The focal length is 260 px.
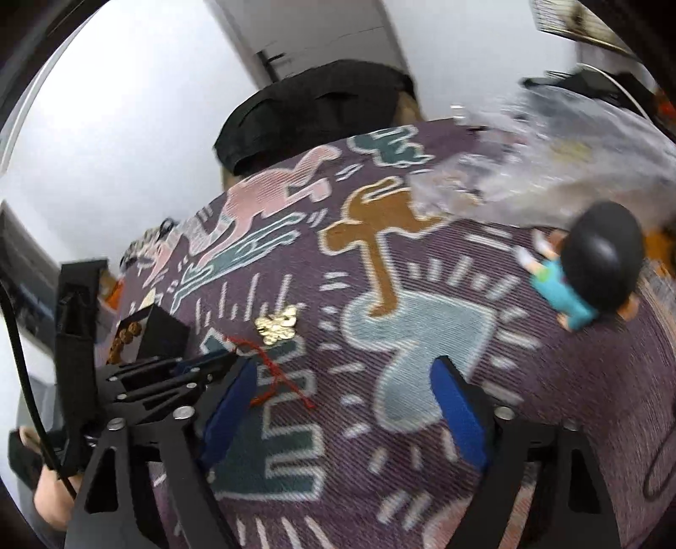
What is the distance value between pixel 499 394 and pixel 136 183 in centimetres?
212.7

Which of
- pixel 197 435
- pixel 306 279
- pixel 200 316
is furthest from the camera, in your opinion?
pixel 200 316

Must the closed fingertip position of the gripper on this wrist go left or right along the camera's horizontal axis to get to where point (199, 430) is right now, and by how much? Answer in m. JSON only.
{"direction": "left", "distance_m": 0.046}

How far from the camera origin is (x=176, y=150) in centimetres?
125.6

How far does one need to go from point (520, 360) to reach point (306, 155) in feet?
1.287

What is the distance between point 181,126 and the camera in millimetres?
1147

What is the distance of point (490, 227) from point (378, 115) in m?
0.383

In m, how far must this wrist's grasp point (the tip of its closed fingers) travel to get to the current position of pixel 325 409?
0.062

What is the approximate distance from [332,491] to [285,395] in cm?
8.2

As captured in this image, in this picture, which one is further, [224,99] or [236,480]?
[224,99]

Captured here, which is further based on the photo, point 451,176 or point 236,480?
point 451,176

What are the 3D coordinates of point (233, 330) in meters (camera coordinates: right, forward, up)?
(-0.111, 0.247, -0.041)

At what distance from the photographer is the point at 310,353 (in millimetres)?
200

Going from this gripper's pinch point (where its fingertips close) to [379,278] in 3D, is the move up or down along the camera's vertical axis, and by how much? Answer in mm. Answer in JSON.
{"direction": "up", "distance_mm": 47}

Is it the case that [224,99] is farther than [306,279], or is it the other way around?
[224,99]

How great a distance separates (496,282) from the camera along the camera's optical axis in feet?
0.571

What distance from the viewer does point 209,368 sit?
17.1 cm

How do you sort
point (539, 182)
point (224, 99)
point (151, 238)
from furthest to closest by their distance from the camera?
point (151, 238), point (224, 99), point (539, 182)

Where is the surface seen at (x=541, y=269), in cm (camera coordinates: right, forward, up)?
(14.3, 14.7, 1.5)

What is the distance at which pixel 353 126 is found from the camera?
457 mm

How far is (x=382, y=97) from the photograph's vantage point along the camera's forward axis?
1.399ft

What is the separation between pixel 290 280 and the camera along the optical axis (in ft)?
0.845

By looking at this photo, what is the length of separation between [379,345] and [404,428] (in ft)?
0.204

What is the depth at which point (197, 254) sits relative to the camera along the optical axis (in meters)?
0.387

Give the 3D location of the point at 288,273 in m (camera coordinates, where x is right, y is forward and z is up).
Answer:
(-0.056, 0.265, 0.017)

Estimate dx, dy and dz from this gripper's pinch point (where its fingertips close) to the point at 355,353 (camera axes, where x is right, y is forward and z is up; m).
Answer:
(0.008, 0.057, -0.009)

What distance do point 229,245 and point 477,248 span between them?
32.4 centimetres
